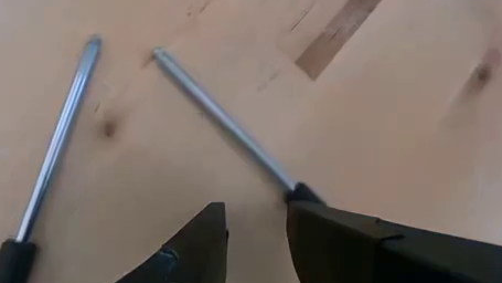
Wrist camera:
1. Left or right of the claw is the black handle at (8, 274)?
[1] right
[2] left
[2]
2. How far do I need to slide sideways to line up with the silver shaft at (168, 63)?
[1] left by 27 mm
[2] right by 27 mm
[1]
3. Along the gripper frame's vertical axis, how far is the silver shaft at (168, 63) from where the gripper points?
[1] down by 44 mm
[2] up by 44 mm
[2]
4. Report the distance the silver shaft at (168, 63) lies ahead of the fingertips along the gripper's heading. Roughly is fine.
17 mm
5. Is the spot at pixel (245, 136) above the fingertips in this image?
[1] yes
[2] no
[1]
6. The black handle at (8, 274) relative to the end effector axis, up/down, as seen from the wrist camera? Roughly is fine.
down by 5 mm
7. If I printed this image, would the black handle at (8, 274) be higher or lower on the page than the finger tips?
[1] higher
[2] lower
[2]
